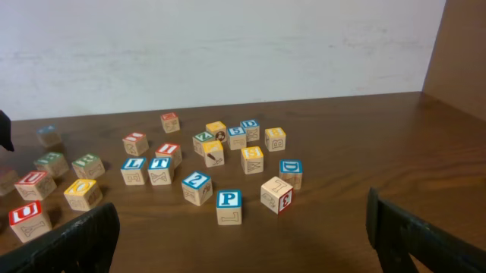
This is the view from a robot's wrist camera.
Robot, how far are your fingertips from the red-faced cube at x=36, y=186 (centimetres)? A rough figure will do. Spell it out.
Thirty-seven centimetres.
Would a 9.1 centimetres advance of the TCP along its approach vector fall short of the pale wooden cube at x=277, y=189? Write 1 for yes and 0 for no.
1
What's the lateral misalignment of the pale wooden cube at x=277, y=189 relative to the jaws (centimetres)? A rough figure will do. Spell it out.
Four centimetres right.
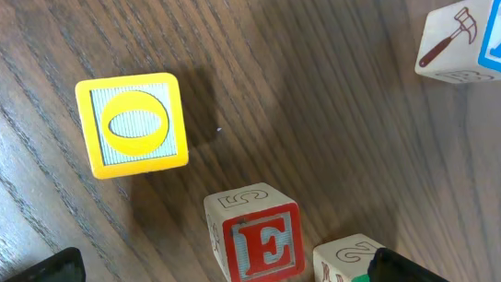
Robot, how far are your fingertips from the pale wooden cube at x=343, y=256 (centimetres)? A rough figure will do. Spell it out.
Seven centimetres.
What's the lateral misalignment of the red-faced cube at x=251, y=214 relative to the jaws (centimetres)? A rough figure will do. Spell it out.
One centimetre right.
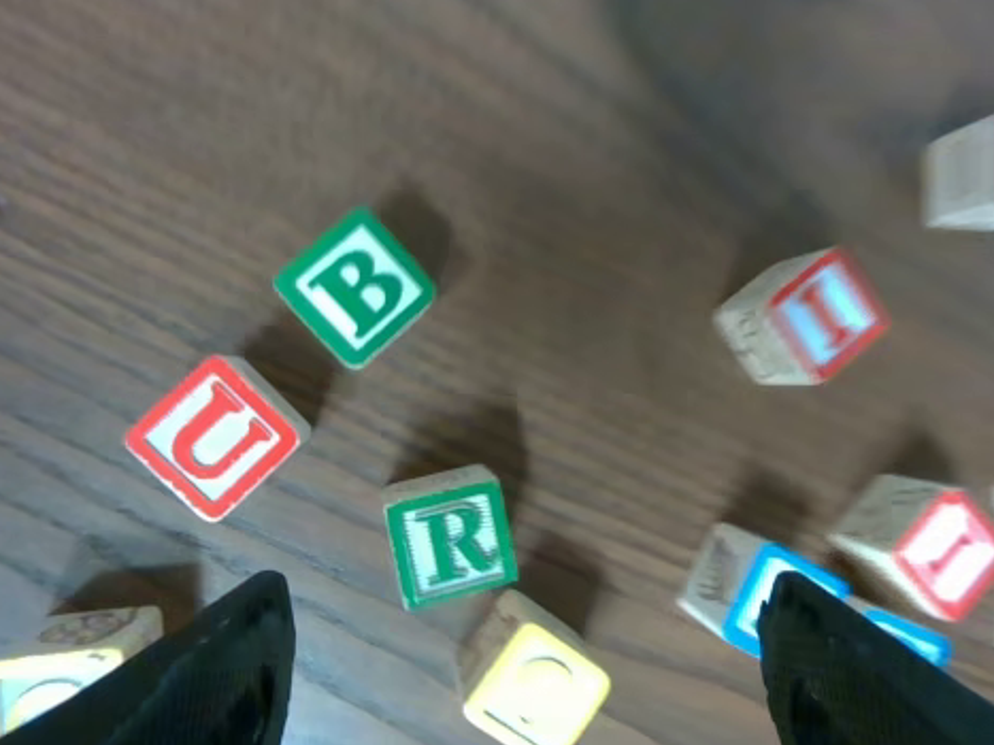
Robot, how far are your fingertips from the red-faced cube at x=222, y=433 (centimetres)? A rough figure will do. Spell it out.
Ten centimetres.
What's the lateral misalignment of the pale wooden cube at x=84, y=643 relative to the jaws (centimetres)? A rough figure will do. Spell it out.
Ten centimetres left.
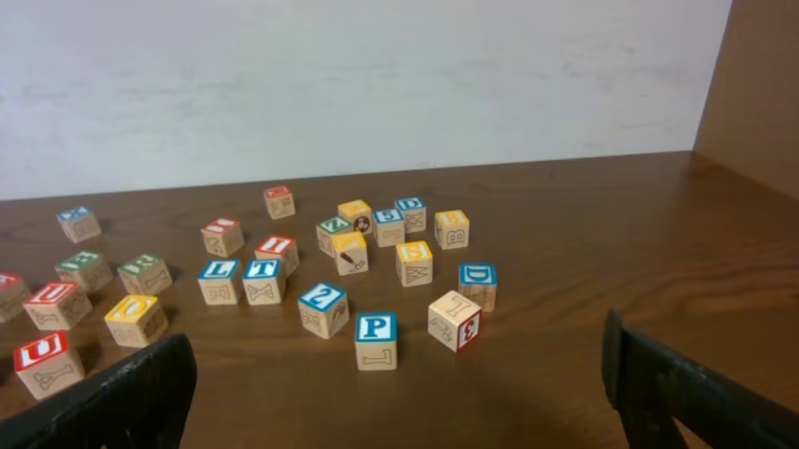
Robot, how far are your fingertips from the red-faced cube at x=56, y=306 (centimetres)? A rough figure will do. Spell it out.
Thirty-seven centimetres.
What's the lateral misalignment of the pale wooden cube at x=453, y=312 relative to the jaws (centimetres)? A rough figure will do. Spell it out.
Four centimetres right.
